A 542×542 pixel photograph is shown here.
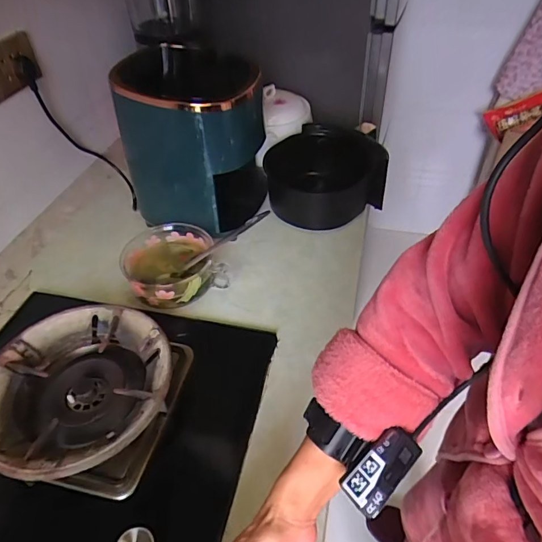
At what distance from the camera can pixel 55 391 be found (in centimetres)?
56.8

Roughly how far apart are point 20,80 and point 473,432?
0.788m

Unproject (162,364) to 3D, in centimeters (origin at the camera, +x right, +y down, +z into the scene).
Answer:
(-13.8, 11.9, 55.3)

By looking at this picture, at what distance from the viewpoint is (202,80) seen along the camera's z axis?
3.087ft

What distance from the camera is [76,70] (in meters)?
0.822

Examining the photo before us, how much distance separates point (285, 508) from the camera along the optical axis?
0.375 metres

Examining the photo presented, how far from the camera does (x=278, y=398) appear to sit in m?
0.587

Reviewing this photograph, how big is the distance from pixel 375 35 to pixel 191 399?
0.916 meters

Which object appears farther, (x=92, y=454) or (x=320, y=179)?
(x=320, y=179)

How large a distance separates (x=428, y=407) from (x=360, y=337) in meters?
0.079

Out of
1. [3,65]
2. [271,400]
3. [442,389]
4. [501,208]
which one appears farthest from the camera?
[3,65]

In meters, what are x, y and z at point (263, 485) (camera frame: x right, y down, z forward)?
(-0.009, 0.256, 0.524)

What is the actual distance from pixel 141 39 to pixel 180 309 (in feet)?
1.896

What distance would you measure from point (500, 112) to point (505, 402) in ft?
4.795

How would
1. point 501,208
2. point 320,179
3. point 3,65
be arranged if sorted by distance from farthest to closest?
point 320,179 → point 3,65 → point 501,208

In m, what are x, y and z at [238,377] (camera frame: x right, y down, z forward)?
(-0.077, 0.252, 1.028)

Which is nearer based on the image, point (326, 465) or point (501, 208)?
point (501, 208)

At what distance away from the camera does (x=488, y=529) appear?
34.4 cm

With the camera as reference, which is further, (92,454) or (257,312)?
(257,312)

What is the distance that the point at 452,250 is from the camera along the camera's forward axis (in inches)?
13.00

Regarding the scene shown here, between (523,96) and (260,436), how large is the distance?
139.0 cm

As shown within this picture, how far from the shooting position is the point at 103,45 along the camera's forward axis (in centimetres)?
81.9

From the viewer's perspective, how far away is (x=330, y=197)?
30.02 inches
